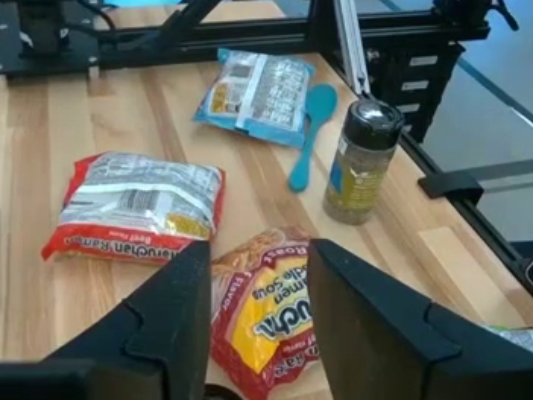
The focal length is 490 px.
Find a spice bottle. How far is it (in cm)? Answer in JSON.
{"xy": [375, 120], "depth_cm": 37.9}
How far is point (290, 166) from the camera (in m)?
0.496
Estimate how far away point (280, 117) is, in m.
0.506
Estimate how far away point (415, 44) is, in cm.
71.2
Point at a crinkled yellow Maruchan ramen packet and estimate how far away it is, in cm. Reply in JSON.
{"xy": [264, 341], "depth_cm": 29.7}
